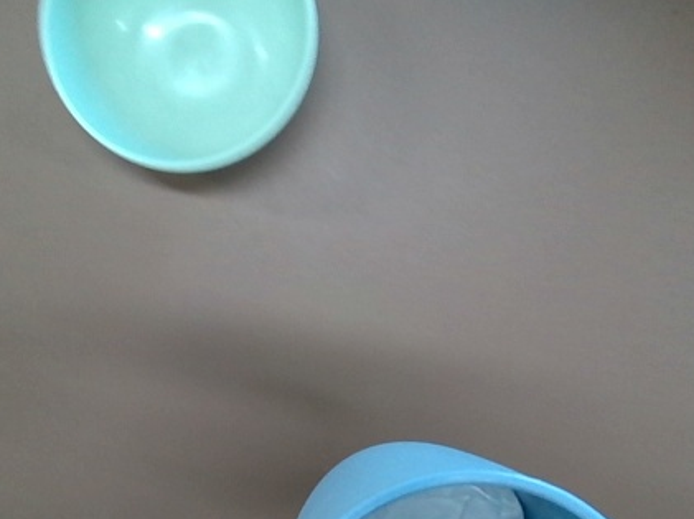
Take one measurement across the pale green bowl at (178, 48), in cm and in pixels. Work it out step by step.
Real size ≈ 13.5 cm
Edge pixels: (45, 59), (315, 59)
Apparent size = 315 − 45 = 270 px
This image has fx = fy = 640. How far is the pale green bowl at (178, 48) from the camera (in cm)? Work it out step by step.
Depth = focal length × real size ÷ apparent size = 640 × 13.5 ÷ 270 = 32.0 cm
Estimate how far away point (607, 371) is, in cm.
40.1
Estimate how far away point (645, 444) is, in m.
0.410
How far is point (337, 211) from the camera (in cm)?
38.1
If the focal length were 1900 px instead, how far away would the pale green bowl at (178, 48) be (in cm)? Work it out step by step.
Depth = focal length × real size ÷ apparent size = 1900 × 13.5 ÷ 270 = 95.0 cm
